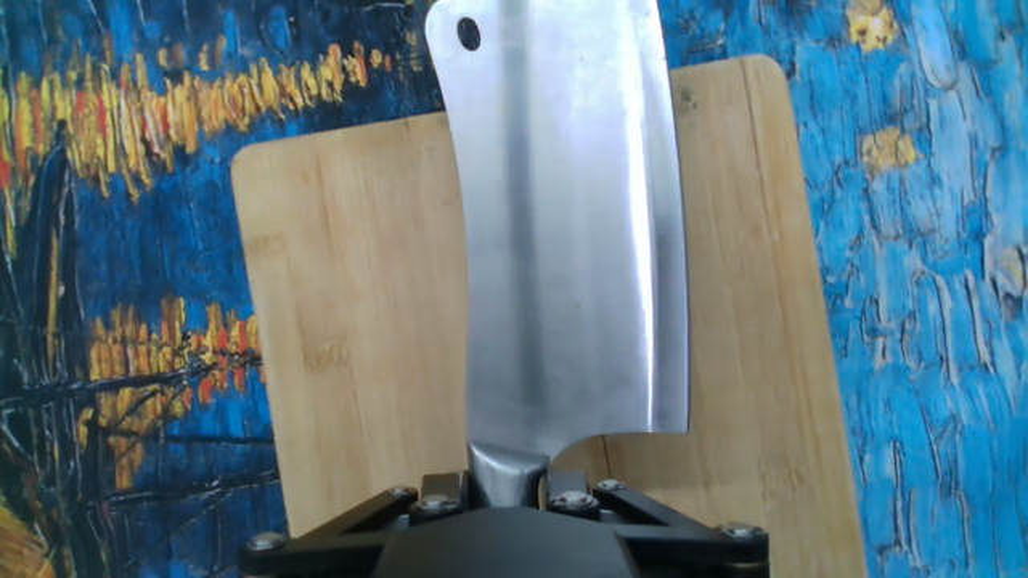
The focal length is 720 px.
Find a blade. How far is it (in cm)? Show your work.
Pixel: (554, 87)
Endpoints: (468, 242), (683, 220)
Apparent size = sqrt((683 - 468)^2 + (242 - 220)^2) = 216 px
Actual size ≈ 5.4 cm
Depth = focal length * actual size / apparent size = 720 * 5.4 / 216 = 18.0 cm
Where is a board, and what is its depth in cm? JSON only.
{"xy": [347, 193], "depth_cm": 30.6}
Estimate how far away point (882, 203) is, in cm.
31.1
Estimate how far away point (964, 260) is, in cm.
31.0
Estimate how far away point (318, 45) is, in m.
0.319
